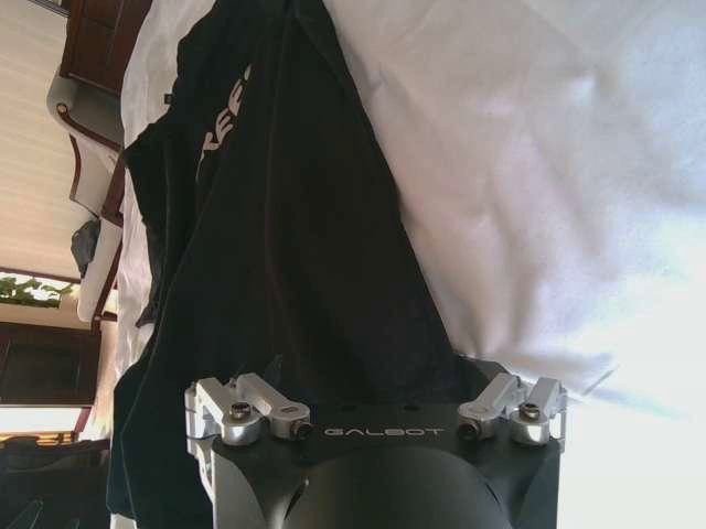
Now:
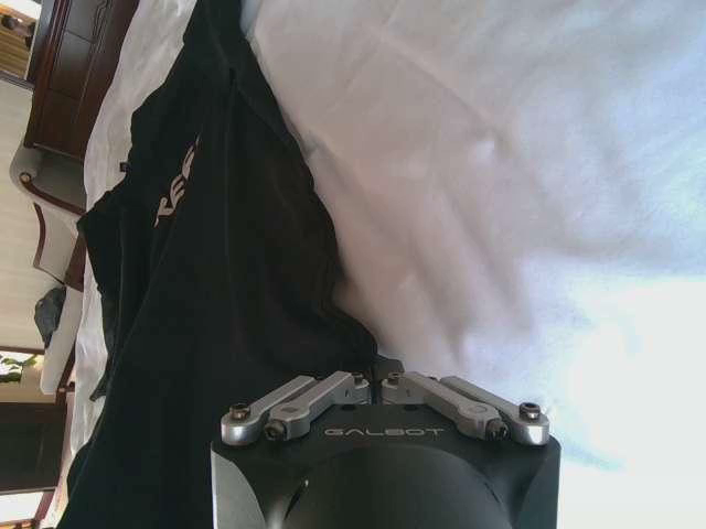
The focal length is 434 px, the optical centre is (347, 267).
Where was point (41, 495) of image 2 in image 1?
[79, 411]
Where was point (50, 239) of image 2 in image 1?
[85, 172]
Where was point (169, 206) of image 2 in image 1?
[214, 141]
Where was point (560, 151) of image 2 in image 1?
[676, 90]
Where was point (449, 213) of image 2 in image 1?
[534, 155]
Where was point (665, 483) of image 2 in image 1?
out of view
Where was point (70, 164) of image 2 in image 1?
[105, 96]
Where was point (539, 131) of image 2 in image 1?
[653, 68]
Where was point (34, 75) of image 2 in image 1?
[69, 1]
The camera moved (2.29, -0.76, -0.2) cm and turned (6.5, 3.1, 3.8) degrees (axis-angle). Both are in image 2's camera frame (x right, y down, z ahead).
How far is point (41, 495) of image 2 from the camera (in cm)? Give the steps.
Match in image 1: (79, 411)
Lens distortion: small
With the camera's turn undone = (79, 411) rotated by (-6.5, -3.1, -3.8) degrees = (44, 495)
Disparity in x = 44 − 41 = 3 px, too small to triangulate
Depth ≈ 392.2 cm
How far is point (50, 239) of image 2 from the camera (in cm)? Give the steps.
Match in image 1: (85, 172)
Lens distortion: small
With the camera's turn undone = (85, 172) rotated by (-6.5, -3.1, -3.8) degrees = (52, 239)
Disparity in x = 52 − 50 = 2 px, too small to triangulate
Depth ≈ 336.1 cm
